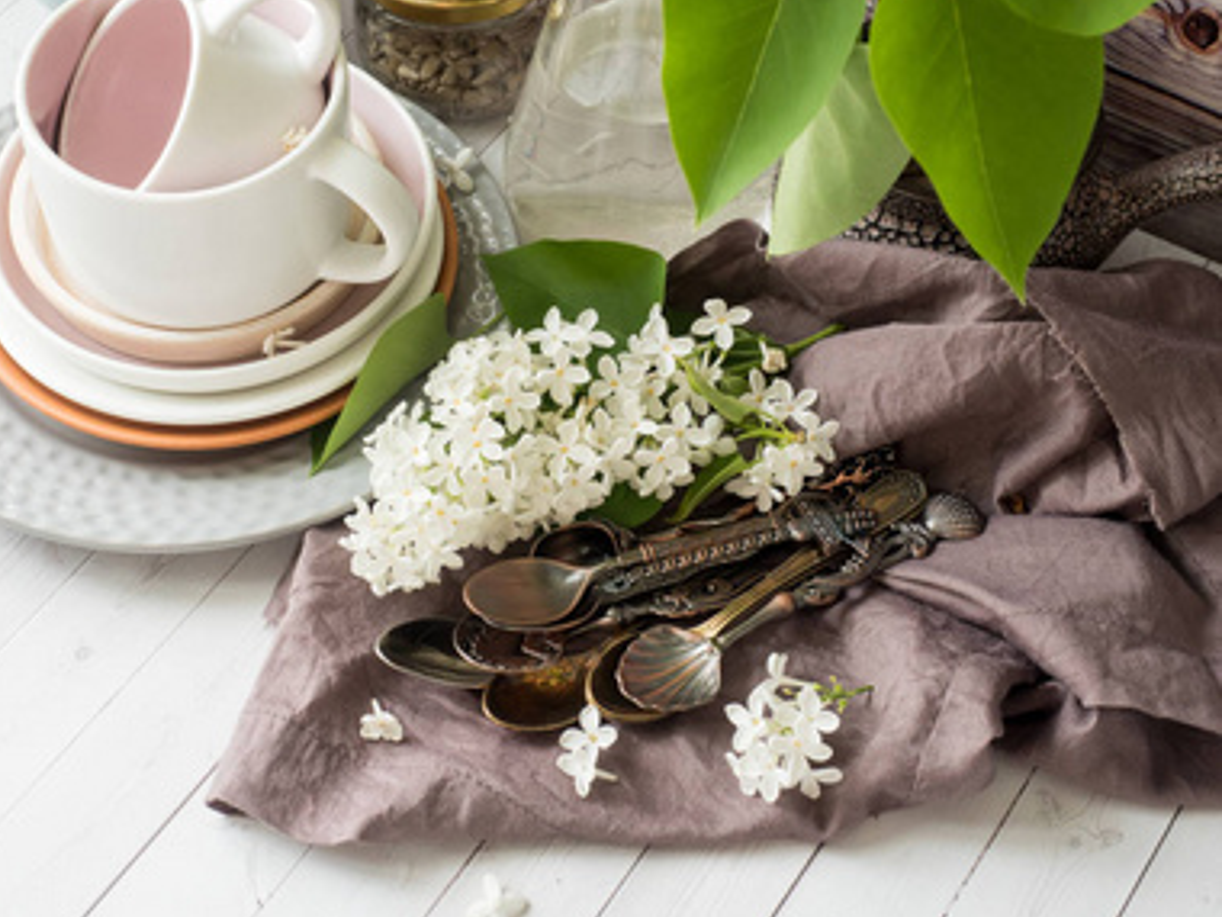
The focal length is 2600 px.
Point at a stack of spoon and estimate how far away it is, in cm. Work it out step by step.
Position in the image: (667, 600)
Edge pixels: (390, 664), (969, 503)
Size in pixels = √((969 − 390)² + (664 − 503)²) = 601 px
Physical size ≈ 21.7 cm
Depth = focal length × physical size / size in pixels = 2600 × 21.7 / 601 = 93.9 cm
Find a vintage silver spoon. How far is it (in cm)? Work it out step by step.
Position in the image: (644, 564)
Edge pixels: (467, 606), (869, 513)
Size in pixels = √((869 − 467)² + (606 − 513)²) = 413 px
Physical size ≈ 14.8 cm
Depth = focal length × physical size / size in pixels = 2600 × 14.8 / 413 = 93.2 cm
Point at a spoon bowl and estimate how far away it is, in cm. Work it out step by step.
Position in the image: (429, 654)
Edge pixels: (381, 635), (490, 680)
Size in pixels = √((490 − 381)² + (680 − 635)²) = 118 px
Physical size ≈ 4.2 cm
Depth = focal length × physical size / size in pixels = 2600 × 4.2 / 118 = 92.5 cm
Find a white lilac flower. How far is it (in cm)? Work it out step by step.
Position in the image: (561, 442)
Edge pixels: (348, 519), (805, 390)
Size in pixels = √((805 − 348)² + (519 − 390)²) = 475 px
Physical size ≈ 17.0 cm
Depth = focal length × physical size / size in pixels = 2600 × 17.0 / 475 = 93.1 cm
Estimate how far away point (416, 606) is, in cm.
95.0
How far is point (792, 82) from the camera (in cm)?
79.4
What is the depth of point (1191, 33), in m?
1.000
